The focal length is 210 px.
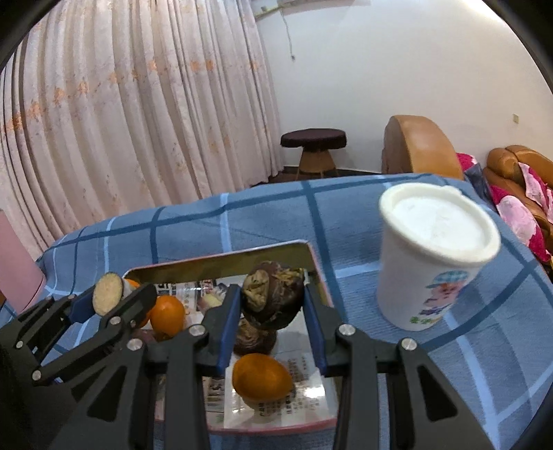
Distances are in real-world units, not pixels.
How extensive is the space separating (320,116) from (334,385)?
94.79 inches

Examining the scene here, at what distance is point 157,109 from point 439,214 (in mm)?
1381

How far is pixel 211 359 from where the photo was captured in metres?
0.064

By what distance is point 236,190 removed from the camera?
187.2cm

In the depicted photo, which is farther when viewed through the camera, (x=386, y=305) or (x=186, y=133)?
(x=186, y=133)

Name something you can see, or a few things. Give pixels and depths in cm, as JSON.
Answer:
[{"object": "white lidded cup", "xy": [432, 256], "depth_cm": 8.8}, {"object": "dark brown shrivelled fruit", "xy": [273, 294], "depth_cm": 10.7}]

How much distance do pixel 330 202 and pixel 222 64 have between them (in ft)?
6.140

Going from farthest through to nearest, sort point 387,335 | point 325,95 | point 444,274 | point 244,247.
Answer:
point 325,95
point 244,247
point 387,335
point 444,274

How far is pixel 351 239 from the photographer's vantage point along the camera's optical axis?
21.4 centimetres

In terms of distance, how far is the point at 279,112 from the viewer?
2.142 metres

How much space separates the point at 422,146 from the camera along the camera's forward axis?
0.751 meters

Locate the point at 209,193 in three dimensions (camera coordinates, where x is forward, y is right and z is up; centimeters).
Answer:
(151.9, -45.5, 32.5)

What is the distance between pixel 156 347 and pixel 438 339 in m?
0.200

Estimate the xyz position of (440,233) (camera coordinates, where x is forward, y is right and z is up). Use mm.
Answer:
(100, 106, 2)

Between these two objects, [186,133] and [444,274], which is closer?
[444,274]

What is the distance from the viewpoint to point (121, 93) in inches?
30.03

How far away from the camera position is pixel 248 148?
1890mm

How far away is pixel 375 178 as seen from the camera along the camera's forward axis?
0.802 ft
